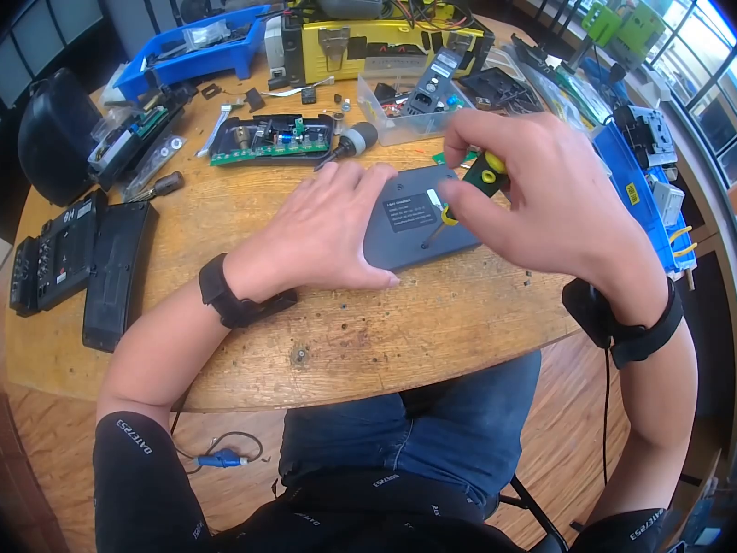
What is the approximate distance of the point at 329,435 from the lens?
406mm

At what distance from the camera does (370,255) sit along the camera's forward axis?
0.294 metres

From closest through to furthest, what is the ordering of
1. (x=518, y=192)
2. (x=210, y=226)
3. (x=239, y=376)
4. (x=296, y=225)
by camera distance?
1. (x=518, y=192)
2. (x=296, y=225)
3. (x=239, y=376)
4. (x=210, y=226)

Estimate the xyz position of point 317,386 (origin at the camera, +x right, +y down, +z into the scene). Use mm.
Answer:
(-53, 114, 276)

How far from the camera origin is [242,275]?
199mm

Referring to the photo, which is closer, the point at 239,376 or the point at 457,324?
the point at 239,376

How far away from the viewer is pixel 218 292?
18.7 cm

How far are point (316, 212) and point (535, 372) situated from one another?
561 millimetres

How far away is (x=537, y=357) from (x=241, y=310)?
60.3 centimetres

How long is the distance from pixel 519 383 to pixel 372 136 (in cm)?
52.8

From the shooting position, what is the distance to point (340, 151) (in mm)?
328

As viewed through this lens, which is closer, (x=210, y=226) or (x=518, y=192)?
(x=518, y=192)

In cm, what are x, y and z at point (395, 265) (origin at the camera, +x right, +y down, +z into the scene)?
(2.8, -1.1, 29.6)

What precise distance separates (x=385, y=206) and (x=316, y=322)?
0.145 m

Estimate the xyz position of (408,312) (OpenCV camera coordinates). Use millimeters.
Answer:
(44, 40, 306)

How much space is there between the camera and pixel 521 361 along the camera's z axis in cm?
52.4

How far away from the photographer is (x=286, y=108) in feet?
1.212

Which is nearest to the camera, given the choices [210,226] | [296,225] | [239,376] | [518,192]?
[518,192]

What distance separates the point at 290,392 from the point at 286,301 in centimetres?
9.8

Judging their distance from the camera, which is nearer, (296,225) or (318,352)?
(296,225)

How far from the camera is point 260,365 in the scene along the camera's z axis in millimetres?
275

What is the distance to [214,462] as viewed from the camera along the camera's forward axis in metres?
0.737

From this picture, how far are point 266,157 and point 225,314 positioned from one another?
0.215 meters
